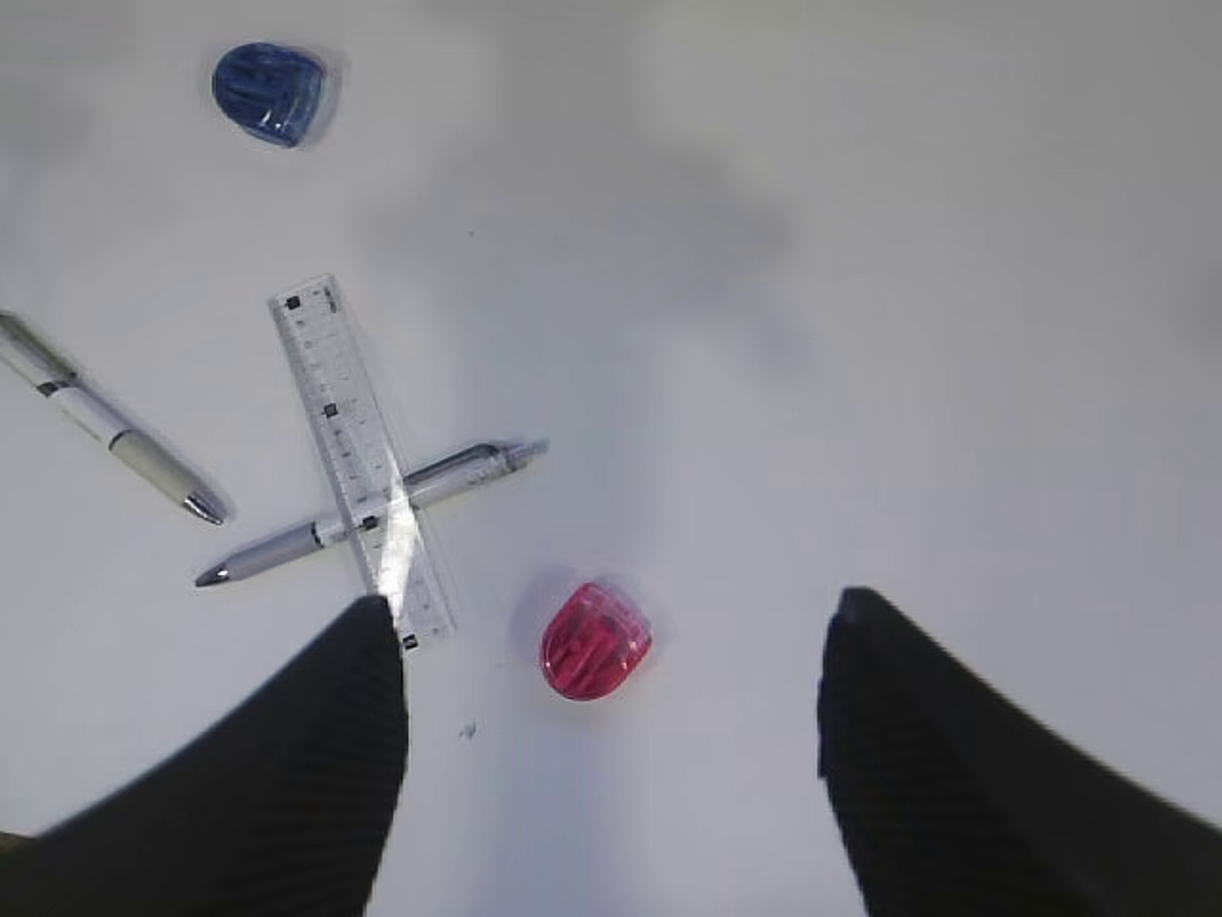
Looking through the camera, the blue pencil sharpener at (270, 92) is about 387 mm away.
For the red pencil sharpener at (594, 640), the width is 46 mm.
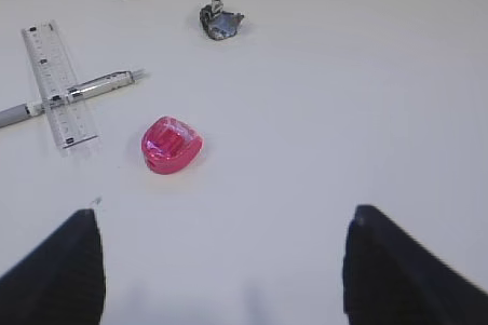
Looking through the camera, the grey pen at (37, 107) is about 409 mm away.
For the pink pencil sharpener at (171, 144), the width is 43 mm.
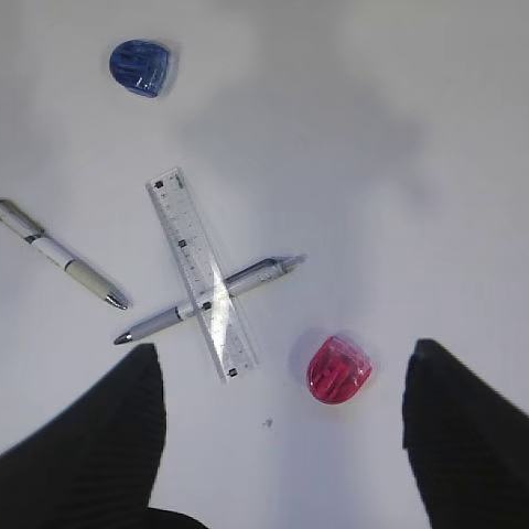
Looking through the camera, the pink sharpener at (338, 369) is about 364 mm away.
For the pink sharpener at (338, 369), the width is 37 mm.
